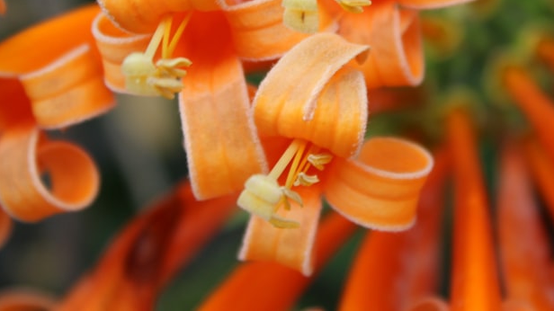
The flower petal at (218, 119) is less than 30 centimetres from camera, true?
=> Yes.
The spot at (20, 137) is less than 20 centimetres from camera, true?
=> Yes.
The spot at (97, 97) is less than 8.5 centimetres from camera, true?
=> No.
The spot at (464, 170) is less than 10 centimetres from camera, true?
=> No.
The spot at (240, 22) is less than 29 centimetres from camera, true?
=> Yes.
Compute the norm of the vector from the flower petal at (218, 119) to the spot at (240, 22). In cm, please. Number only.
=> 1.0
